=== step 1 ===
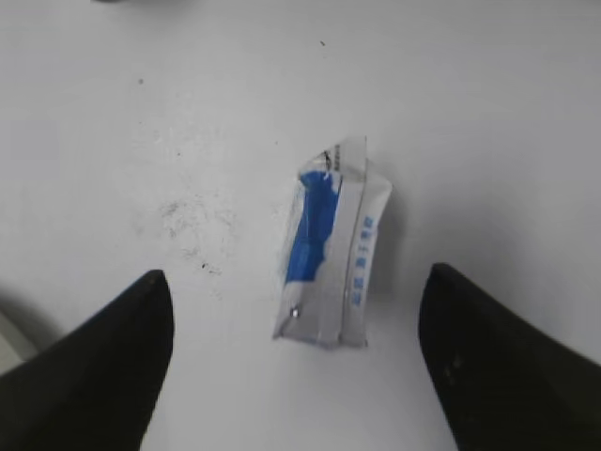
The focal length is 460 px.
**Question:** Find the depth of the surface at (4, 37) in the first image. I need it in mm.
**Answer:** 244 mm

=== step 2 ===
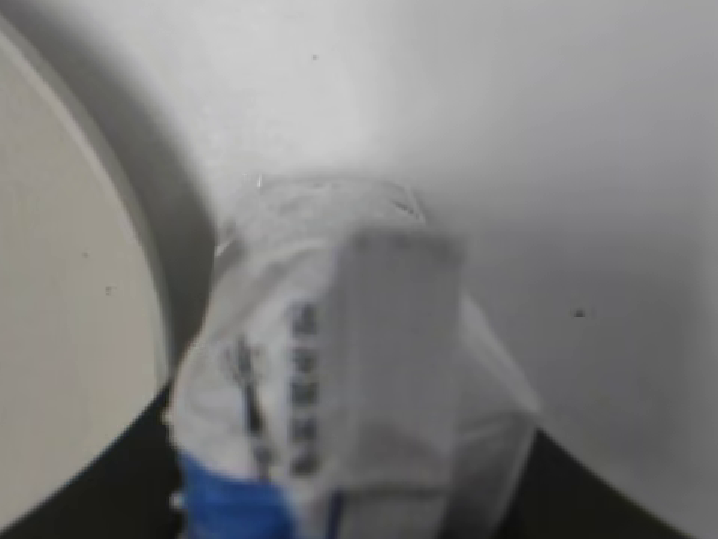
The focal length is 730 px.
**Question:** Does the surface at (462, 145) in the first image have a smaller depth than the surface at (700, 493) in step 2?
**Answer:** No

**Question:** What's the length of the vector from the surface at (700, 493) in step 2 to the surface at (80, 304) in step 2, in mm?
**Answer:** 161 mm

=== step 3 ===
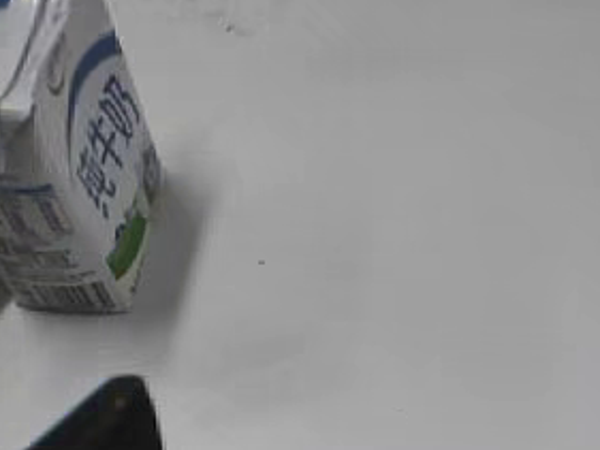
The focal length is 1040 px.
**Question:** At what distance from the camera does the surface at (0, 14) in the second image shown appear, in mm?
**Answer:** 165 mm

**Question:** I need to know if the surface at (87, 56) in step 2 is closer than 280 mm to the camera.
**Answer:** Yes

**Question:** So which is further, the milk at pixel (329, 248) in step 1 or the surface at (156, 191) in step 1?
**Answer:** The surface at (156, 191) in step 1

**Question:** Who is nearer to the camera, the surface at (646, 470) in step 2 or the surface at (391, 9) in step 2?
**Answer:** The surface at (391, 9) in step 2

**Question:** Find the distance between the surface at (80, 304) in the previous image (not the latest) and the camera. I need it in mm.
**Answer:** 174 mm

